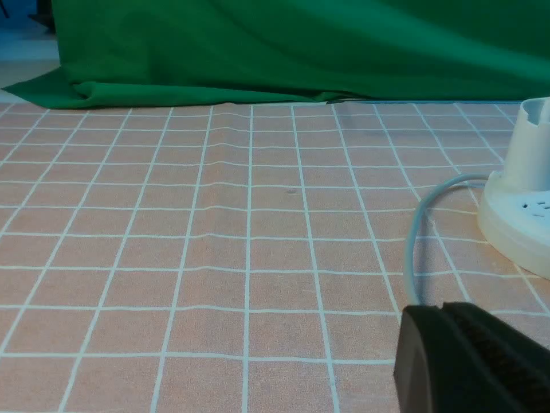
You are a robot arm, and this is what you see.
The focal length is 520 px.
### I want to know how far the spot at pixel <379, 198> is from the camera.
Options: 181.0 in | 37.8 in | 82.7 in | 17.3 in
17.3 in

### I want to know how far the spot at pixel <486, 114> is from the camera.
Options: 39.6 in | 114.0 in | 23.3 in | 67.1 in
23.3 in

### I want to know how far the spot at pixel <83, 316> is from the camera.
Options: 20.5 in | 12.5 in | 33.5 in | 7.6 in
12.5 in

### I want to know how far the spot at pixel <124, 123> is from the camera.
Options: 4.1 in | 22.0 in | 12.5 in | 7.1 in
22.0 in

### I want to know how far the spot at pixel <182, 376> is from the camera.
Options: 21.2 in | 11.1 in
11.1 in

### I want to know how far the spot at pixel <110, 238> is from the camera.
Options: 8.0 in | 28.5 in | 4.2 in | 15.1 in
15.1 in

